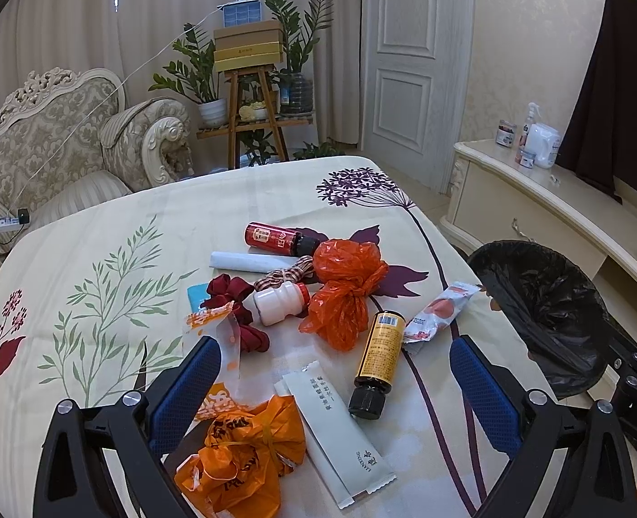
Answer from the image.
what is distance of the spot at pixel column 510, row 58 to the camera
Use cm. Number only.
84.8
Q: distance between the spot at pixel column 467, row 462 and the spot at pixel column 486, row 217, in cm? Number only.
97.2
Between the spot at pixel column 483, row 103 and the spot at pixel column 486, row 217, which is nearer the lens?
spot at pixel column 486, row 217
